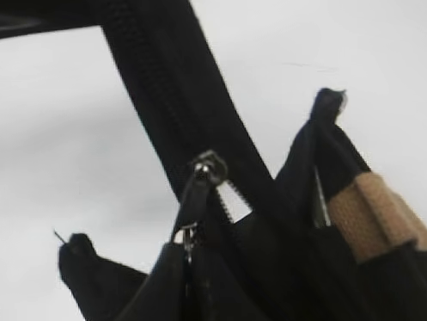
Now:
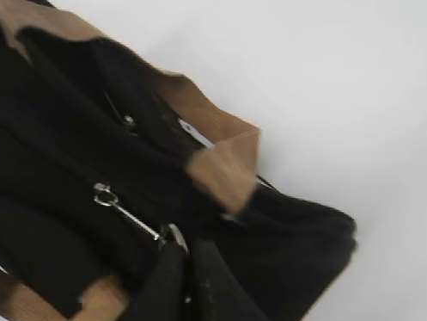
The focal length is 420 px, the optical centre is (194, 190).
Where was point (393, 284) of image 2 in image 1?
out of view
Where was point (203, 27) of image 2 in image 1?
[415, 185]
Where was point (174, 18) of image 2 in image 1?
[384, 163]
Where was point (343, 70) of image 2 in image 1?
out of view
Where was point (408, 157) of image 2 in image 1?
out of view
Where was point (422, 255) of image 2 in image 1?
out of view
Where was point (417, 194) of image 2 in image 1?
out of view
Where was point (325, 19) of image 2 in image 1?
out of view
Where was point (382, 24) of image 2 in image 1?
out of view
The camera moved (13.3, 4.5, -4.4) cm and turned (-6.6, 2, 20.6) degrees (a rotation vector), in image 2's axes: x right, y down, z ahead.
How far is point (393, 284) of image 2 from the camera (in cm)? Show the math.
In image 1: out of view, so can't triangulate
Depth by eye: about 30.8 cm
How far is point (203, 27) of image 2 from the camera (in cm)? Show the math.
In image 1: (415, 185)
Lens distortion: small
Corrected for the turn = (415, 185) rotated by (6.6, -2, -20.6) degrees = (376, 63)
Shift in x = 376 - 203 = 173 px
Pixels from centre = 376 - 194 = 182 px
Depth = (focal length * move right - pixels from centre * move ahead) / shift = (420 * 13.3 - 182 * (-4.4)) / 173 = (5586 - (-800.8)) / 173 = 6386.8 / 173 = 36.9 cm
